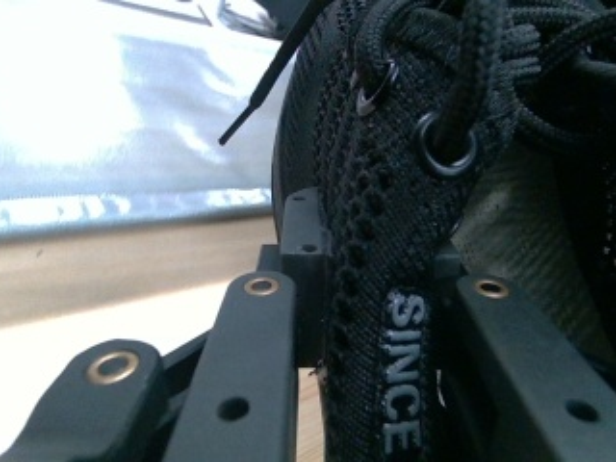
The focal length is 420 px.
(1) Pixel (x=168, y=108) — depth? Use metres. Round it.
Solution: Its depth is about 0.37 m.
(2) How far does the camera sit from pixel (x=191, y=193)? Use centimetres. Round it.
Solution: The depth is 32 cm.
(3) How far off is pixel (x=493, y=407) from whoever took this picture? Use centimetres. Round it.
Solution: 6 cm or so.
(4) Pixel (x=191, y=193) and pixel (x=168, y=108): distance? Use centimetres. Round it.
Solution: Approximately 10 cm.
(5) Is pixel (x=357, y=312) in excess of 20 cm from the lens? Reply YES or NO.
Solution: NO
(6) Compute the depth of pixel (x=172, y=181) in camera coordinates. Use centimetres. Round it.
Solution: Maybe 32 cm.
